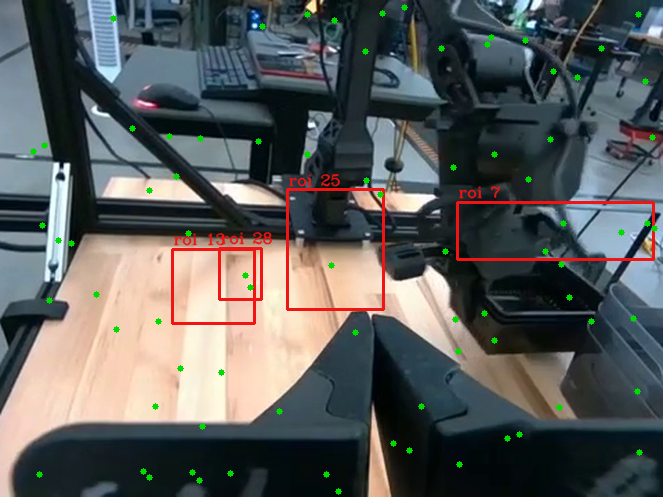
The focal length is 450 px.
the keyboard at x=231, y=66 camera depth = 45.9 inches.
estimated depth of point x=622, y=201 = 129.4 inches.
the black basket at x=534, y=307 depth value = 19.2 inches.
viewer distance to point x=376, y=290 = 24.8 inches.
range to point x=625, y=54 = 160.9 inches.
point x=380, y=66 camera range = 47.9 inches.
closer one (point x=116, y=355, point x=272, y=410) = Point x=272, y=410.
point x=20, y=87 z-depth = 138.6 inches.
